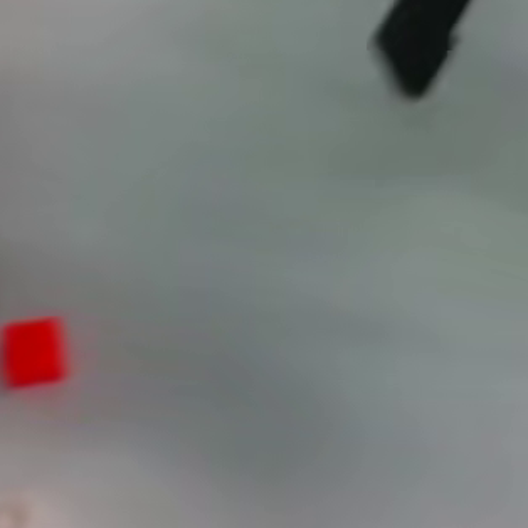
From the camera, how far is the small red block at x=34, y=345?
It's 284 mm away.
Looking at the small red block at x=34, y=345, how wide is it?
Approximately 17 mm.
